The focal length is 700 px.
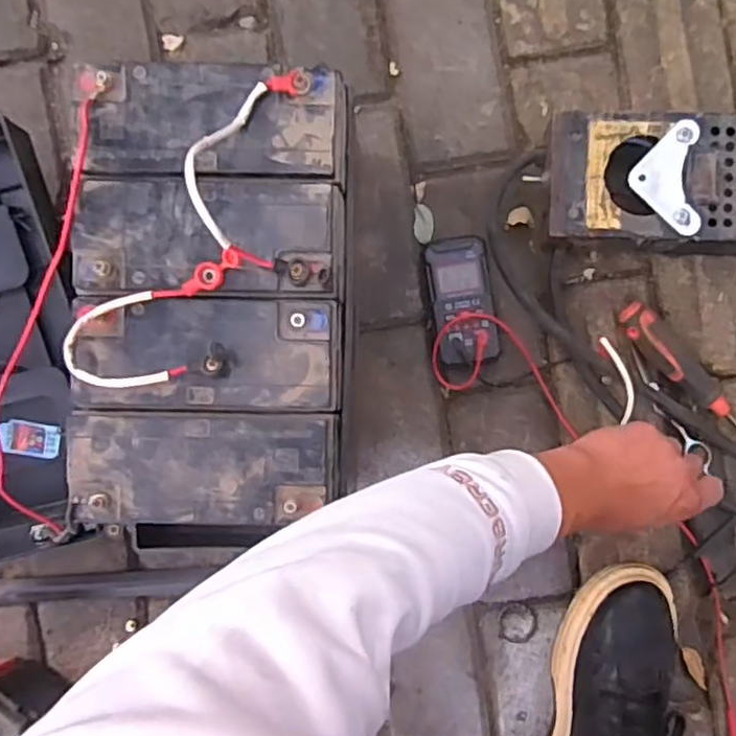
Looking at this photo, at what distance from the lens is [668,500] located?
0.496 metres

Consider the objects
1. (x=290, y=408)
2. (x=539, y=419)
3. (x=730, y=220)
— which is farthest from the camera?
(x=539, y=419)

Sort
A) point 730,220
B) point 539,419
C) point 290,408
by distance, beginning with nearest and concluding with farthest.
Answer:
point 290,408, point 730,220, point 539,419

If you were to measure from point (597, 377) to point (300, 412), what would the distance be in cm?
29.2

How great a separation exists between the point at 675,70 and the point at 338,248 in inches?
14.50

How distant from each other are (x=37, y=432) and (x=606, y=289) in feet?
1.725

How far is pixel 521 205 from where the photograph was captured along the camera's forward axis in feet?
2.080

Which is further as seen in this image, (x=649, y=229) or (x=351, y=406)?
(x=351, y=406)

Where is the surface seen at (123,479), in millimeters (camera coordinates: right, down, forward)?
(-162, 75, 473)

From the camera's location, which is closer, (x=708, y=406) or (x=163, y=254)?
(x=163, y=254)

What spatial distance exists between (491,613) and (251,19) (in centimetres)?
57.8

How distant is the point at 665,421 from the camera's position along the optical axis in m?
0.609

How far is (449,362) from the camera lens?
60.9cm

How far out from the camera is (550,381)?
0.630 meters

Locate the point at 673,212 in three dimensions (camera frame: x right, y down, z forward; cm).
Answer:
(25.0, -12.6, 56.4)

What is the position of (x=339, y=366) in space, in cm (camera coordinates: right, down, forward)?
(-1.9, 0.0, 48.9)

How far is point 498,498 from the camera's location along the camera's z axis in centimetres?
38.0

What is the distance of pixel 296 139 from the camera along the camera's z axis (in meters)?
0.475

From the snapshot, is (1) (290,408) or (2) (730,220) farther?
(2) (730,220)

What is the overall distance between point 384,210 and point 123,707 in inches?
19.52

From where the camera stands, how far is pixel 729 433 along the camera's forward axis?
0.603 m

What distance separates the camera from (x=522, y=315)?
637 millimetres

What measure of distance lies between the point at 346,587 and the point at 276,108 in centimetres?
32.9
